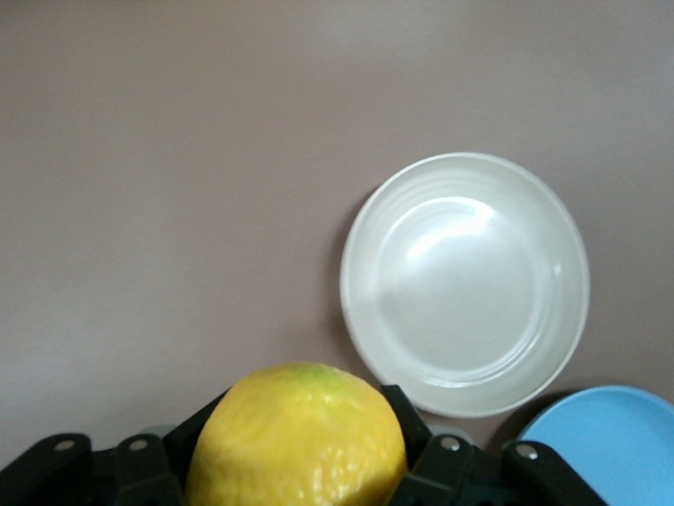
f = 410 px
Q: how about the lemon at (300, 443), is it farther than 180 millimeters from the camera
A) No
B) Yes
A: A
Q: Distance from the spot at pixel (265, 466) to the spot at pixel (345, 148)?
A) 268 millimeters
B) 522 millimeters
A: A
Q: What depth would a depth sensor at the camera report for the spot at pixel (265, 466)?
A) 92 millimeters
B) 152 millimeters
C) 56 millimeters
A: A
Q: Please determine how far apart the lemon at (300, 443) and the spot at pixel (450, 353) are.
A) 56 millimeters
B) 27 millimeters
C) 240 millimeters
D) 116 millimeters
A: C
